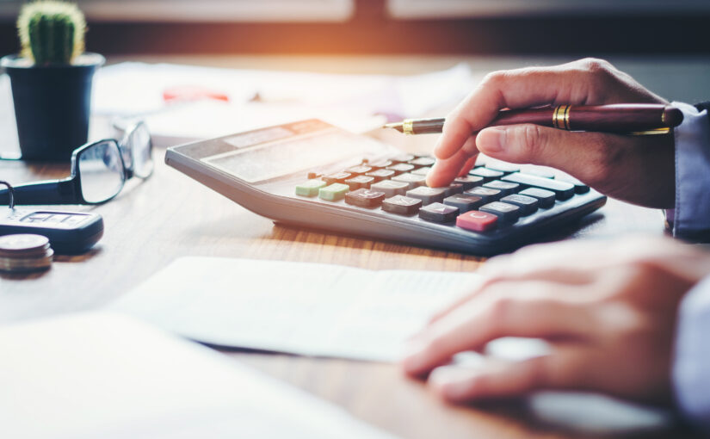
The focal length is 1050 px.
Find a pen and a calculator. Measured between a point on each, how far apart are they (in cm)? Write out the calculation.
Pen: at (571, 119), depth ≈ 49.4 cm
Calculator: at (382, 188), depth ≈ 49.5 cm
Difference in the image plane ≈ 9.4 cm
Depth difference = 49.5 - 49.4 = 0.1 cm
Straight-line distance = sqrt(difference in the image plane^2 + depth difference^2) = sqrt(9.4^2 + 0.1^2) = 9.4 cm
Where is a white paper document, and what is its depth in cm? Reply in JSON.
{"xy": [293, 304], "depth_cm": 40.3}
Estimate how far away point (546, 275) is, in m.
0.368
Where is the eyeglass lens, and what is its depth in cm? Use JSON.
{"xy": [101, 171], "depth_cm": 59.5}
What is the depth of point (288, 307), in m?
0.400
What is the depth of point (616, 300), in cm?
35.2
